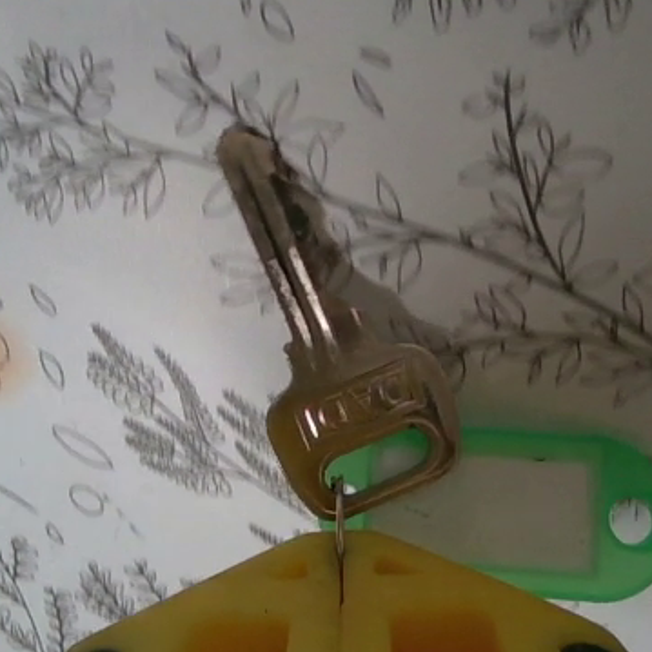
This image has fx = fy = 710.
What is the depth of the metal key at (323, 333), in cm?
9.5
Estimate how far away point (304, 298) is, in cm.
9.3
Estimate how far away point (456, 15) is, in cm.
8.1
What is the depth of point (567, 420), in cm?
10.0
